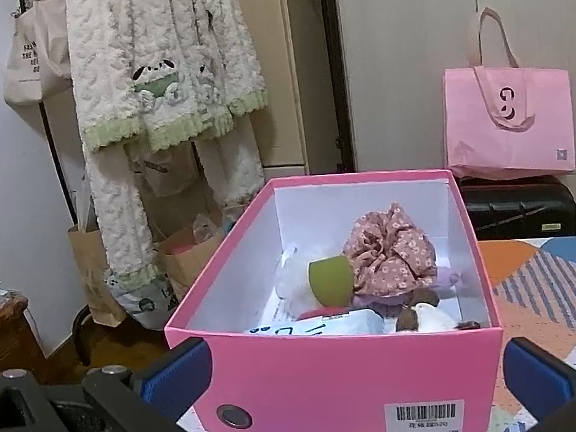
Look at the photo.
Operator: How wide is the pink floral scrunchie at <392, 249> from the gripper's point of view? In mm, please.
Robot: My estimate is 75 mm.
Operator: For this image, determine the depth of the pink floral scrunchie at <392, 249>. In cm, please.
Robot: Depth: 42.4 cm.
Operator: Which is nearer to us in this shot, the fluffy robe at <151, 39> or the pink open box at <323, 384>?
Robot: Pretty sure it's the pink open box.
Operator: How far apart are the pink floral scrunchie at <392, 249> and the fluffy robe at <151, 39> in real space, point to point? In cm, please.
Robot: Roughly 77.1 cm in a straight line.
